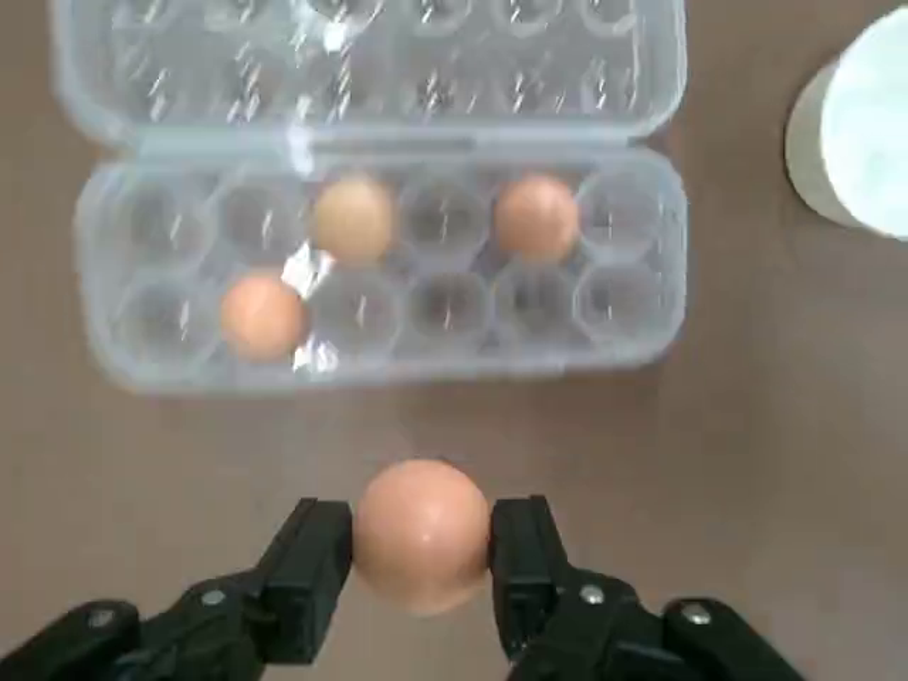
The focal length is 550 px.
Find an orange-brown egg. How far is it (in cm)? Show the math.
Location: (263, 312)
Edge pixels: (239, 281), (287, 355)
Size in the image = sqrt((287 - 239)^2 + (355 - 281)^2) = 88 px
Real size ≈ 4.2 cm
Depth = focal length * real size / size in the image = 550 * 4.2 / 88 = 26.2 cm
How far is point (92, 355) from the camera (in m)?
0.296
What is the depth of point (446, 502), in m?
0.126
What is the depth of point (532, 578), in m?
0.102
